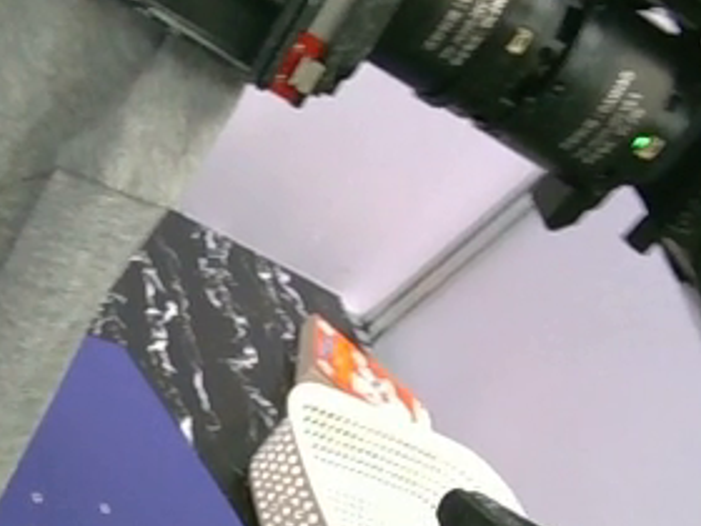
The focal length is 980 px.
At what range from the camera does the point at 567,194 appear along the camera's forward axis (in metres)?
0.35

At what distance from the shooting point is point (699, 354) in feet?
3.62

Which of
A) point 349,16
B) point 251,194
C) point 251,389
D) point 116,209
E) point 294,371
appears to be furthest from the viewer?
point 251,194

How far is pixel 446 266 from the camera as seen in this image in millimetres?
1337

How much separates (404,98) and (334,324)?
0.29 meters

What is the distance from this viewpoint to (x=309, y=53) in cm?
29.4

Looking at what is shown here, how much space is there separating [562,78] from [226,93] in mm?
102

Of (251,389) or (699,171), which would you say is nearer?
(699,171)

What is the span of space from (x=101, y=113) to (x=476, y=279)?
40.74 inches

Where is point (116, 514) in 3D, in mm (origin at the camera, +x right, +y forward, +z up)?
(-145, 583, -156)

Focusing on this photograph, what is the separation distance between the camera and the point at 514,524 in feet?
0.41

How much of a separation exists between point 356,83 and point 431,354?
39.8cm

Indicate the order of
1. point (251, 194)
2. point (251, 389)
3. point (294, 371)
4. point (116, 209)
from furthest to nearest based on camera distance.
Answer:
point (251, 194)
point (294, 371)
point (251, 389)
point (116, 209)

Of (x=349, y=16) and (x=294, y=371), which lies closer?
(x=349, y=16)

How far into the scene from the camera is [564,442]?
1.16 metres

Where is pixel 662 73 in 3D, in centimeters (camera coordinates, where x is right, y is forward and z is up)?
(9.3, 32.5, 5.6)

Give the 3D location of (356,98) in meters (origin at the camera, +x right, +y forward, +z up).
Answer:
(0.003, 1.115, 0.178)

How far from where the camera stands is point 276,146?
44.01 inches

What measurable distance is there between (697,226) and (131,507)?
0.40 meters

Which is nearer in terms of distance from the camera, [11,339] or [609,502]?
[11,339]

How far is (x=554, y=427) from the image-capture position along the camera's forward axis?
3.842ft

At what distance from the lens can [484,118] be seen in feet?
1.08

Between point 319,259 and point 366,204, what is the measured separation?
0.320 ft
